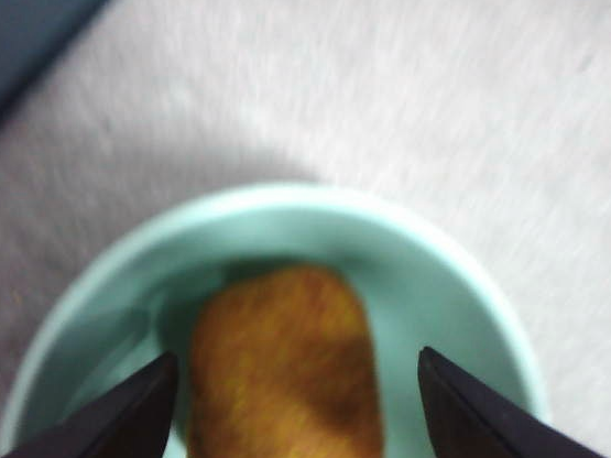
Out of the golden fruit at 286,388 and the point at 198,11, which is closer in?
golden fruit at 286,388

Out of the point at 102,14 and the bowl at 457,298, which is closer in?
bowl at 457,298

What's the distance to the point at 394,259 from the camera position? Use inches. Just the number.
5.2

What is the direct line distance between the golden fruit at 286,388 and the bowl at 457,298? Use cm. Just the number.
4.8

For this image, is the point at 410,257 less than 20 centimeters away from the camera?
Yep.

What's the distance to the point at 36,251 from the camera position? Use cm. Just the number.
15.6

